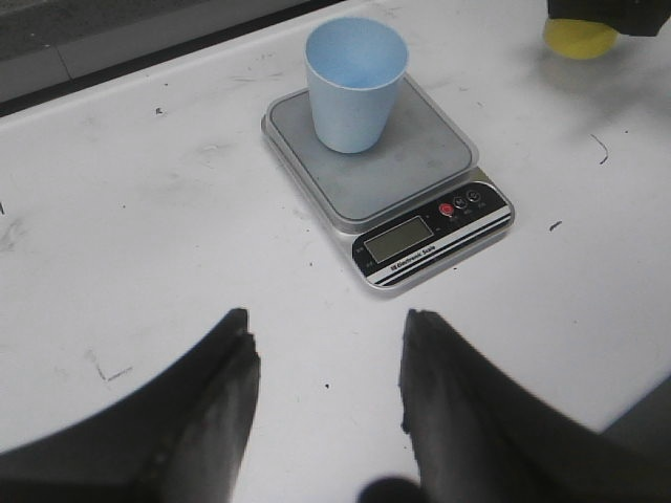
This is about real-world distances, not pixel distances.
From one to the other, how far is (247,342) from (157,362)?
0.930 feet

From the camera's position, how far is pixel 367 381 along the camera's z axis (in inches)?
14.36

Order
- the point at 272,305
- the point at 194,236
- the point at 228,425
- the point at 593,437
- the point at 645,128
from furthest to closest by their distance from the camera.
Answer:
the point at 645,128 > the point at 194,236 > the point at 272,305 > the point at 228,425 > the point at 593,437

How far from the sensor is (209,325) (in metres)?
0.381

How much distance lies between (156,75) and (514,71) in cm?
36.7

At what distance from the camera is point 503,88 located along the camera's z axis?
1.741 feet

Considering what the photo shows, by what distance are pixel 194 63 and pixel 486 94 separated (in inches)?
11.75

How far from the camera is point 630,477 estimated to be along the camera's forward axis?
0.208 ft

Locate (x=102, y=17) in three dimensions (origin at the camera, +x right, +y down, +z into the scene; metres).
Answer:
(-0.203, -0.183, 0.450)

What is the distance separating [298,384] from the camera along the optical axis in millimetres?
361

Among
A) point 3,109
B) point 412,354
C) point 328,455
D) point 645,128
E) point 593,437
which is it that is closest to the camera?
point 593,437

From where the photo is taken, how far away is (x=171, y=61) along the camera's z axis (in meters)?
0.523

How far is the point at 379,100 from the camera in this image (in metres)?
0.363

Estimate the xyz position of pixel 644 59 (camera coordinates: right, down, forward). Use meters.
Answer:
(0.338, -0.185, 0.568)

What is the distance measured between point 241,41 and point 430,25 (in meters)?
0.210

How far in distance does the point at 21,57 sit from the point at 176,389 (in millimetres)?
470

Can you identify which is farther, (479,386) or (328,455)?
(328,455)

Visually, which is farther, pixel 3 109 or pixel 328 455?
pixel 3 109

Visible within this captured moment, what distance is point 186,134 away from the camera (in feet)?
1.557

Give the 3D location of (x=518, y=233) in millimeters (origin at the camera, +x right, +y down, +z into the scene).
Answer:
(155, 4, 438)

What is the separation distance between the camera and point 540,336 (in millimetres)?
390

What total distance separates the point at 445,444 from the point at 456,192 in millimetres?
353
